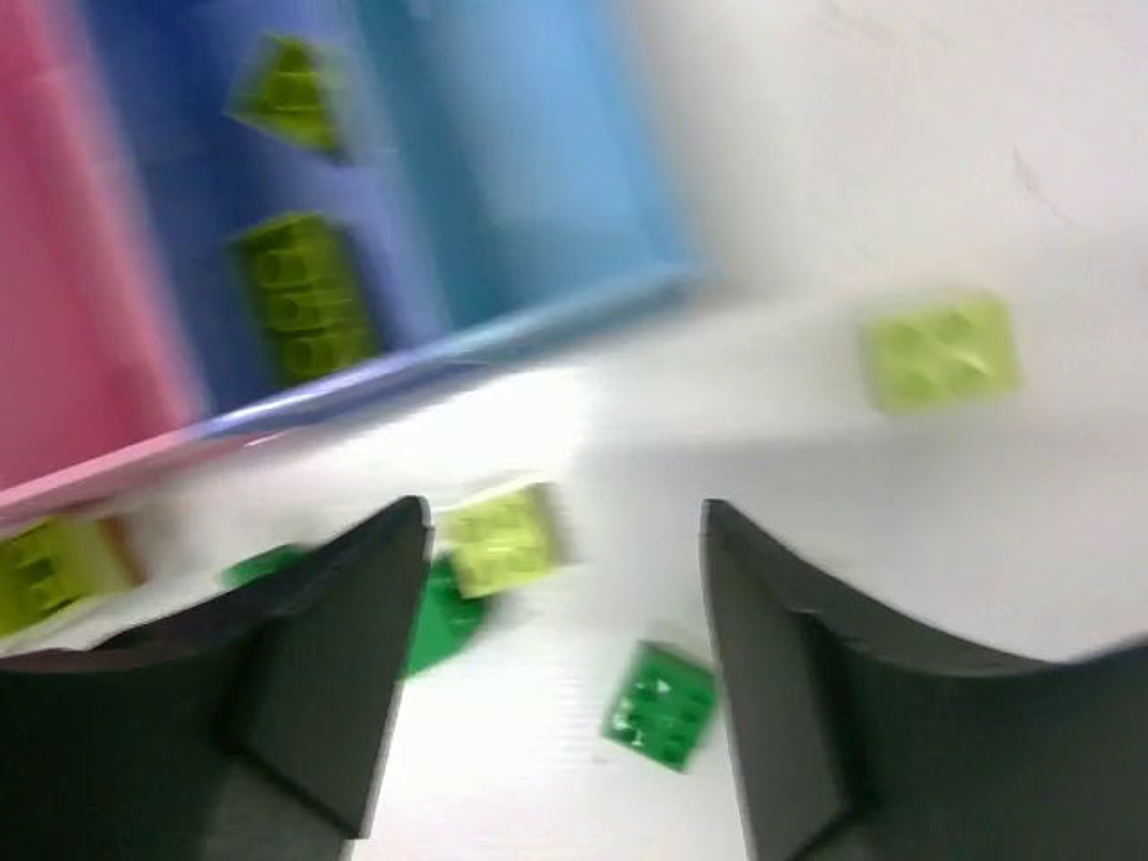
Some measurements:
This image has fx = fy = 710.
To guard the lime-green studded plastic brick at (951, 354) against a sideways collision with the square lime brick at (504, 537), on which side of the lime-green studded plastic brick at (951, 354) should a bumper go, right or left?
Left
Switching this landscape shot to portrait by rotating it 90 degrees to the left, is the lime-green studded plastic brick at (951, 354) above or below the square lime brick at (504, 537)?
Above
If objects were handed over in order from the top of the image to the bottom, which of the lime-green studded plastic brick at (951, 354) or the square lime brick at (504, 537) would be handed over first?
The lime-green studded plastic brick
